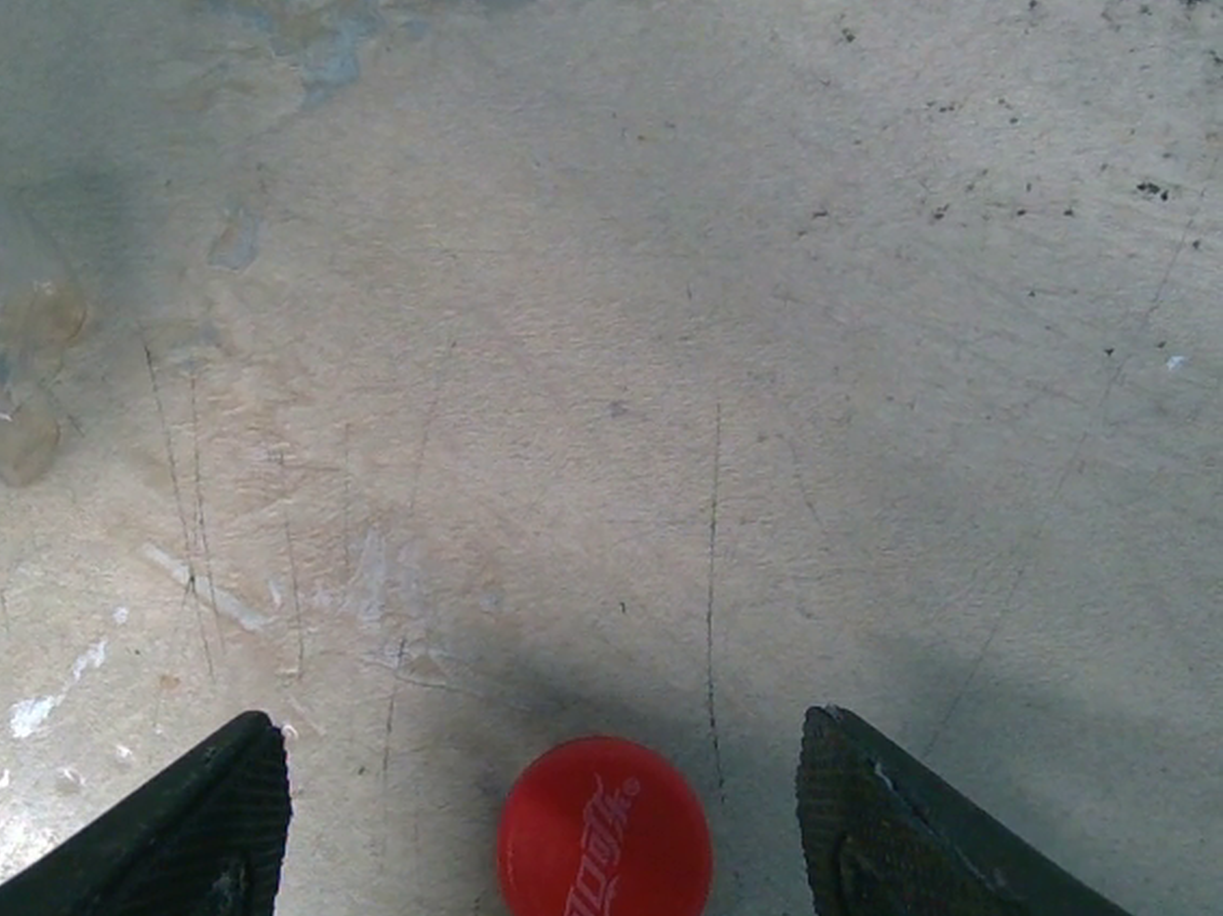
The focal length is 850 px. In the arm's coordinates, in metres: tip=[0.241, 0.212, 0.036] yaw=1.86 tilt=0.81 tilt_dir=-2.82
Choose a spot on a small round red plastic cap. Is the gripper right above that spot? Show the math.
Small round red plastic cap: pixel (606, 856)
Where the gripper would land: (553, 756)
Offset right in the picture: about 0.006 m
Offset up in the picture: about -0.013 m
Picture right, in the arm's axes = (cos(yaw), sin(yaw)) = (cos(1.86), sin(1.86)) = (-0.285, 0.958)
Picture up, in the arm's axes = (-sin(yaw), cos(yaw)) = (-0.958, -0.285)
Move = offset right * picture right + offset up * picture up = 0.006 * (-0.285, 0.958) + (-0.013) * (-0.958, -0.285) = (0.011, 0.009) m
Goal = tip + move = (0.241, 0.212) + (0.011, 0.009) = (0.252, 0.221) m
Length of the move = sqrt(0.011^2 + 0.009^2) = 0.014 m
Lined up (within 0.02 m)? 0.014 < 0.02, so yes
